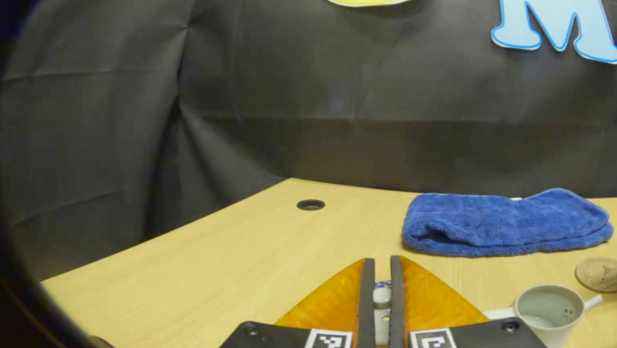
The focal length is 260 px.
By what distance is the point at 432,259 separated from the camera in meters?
0.30

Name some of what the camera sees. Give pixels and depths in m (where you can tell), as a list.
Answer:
- lidless white teapot (550, 317)
- round cork coaster (603, 273)
- small white teapot lid (381, 303)
- wooden table (227, 269): 0.298 m
- folded blue towel (506, 221): 0.299 m

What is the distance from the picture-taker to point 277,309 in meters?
0.23

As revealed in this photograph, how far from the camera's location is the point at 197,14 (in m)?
0.64

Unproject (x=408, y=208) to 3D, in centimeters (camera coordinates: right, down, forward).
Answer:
(18.1, 7.5, 45.0)

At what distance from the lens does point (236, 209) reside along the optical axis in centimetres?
49.8

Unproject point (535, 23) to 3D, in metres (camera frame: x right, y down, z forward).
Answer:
(0.487, -0.386, 0.315)

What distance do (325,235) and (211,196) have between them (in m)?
0.54

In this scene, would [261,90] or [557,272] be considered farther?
[261,90]

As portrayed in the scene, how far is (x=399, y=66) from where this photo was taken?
0.50 meters

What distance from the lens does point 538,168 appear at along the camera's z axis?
41.7cm

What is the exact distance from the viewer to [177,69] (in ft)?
2.19

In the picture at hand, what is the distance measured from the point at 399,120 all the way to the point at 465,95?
0.531ft

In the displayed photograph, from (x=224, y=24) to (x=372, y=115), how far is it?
54.3 centimetres

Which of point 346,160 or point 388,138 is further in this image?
point 346,160

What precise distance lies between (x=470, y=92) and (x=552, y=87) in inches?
8.16

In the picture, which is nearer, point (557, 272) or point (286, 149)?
point (557, 272)

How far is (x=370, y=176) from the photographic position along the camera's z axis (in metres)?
0.62
